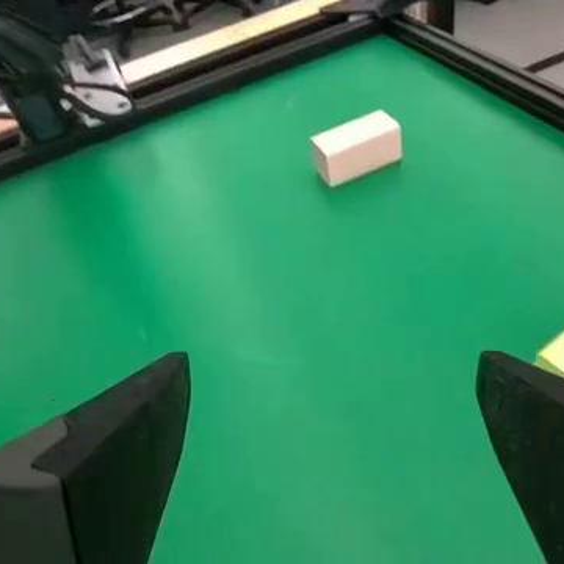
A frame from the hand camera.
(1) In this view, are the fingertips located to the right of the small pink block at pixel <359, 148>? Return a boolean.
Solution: false
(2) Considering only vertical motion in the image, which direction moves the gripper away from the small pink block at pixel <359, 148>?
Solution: down
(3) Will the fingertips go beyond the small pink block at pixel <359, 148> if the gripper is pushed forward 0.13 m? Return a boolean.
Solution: false
